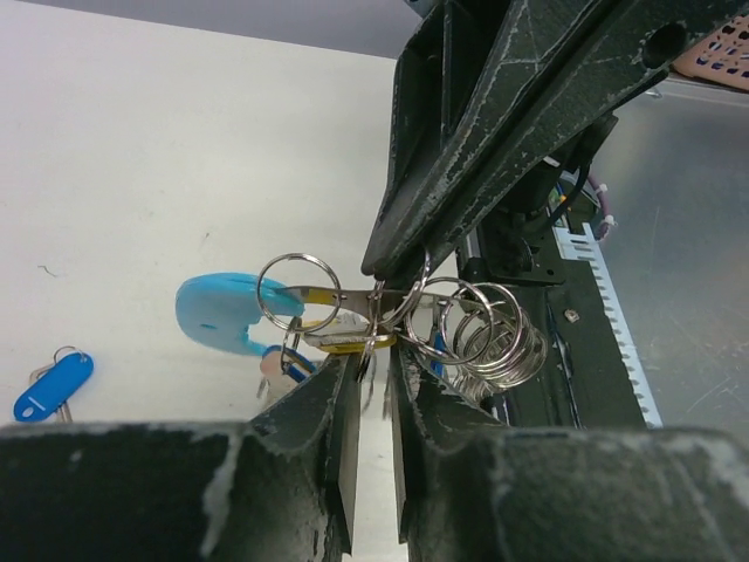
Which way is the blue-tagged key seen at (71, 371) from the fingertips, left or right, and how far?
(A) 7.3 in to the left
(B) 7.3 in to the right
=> (A) 7.3 in to the left
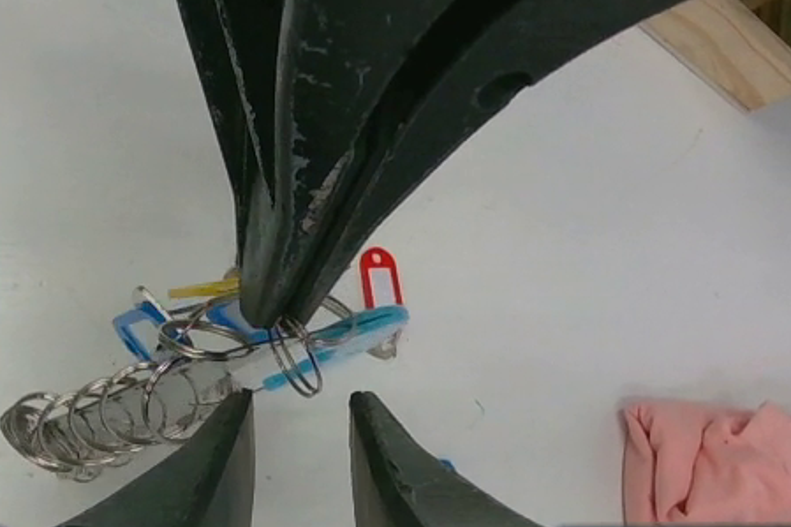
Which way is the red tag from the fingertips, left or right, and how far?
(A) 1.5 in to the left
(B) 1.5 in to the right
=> (B) 1.5 in to the right
